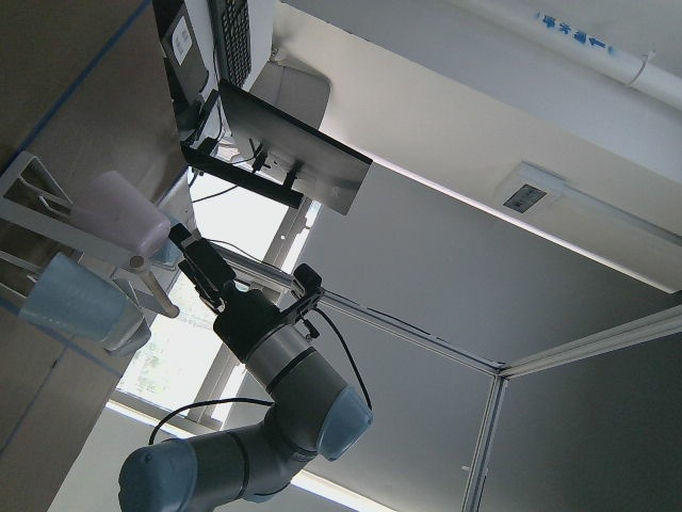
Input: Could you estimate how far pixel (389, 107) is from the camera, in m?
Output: It's 2.438 meters away.
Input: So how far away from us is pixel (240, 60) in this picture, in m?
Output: Roughly 1.319 meters.
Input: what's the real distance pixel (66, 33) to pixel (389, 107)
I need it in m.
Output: 2.058 meters or so.
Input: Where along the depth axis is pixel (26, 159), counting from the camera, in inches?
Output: Around 20.7 inches.
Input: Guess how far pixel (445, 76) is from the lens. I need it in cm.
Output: Maybe 214.4 centimeters.
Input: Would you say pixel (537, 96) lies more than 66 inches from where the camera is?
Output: Yes
